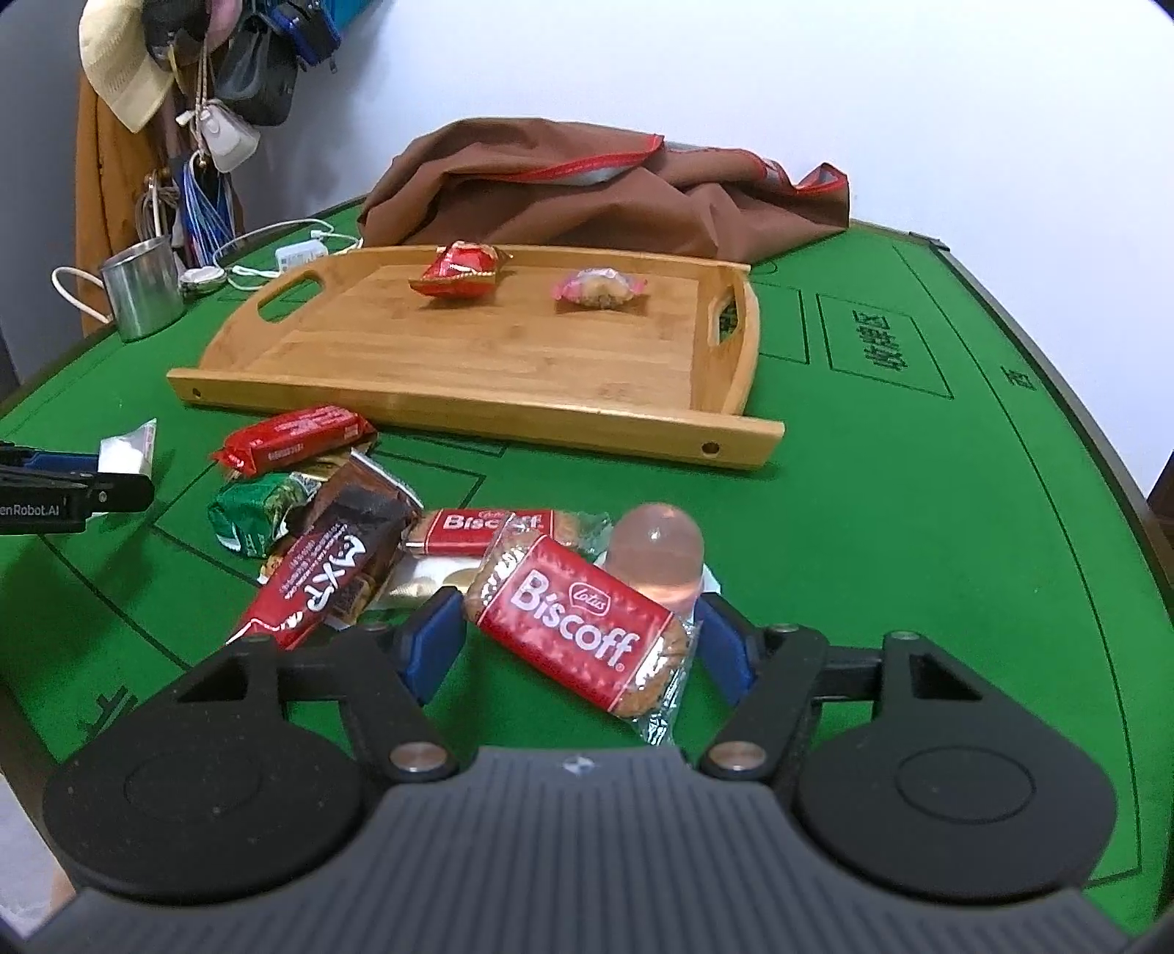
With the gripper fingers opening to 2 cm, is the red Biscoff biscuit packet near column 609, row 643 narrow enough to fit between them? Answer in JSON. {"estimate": false}
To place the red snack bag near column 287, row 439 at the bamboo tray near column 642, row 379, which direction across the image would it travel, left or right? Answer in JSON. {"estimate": "right"}
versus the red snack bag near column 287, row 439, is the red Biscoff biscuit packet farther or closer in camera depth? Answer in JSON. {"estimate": "closer"}
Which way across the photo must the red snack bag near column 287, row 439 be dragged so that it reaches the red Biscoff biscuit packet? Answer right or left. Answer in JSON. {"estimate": "right"}
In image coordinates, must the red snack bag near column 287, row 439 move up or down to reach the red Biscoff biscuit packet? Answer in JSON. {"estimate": "down"}
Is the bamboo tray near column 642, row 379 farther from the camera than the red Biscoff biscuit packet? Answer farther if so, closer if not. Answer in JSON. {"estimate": "farther"}
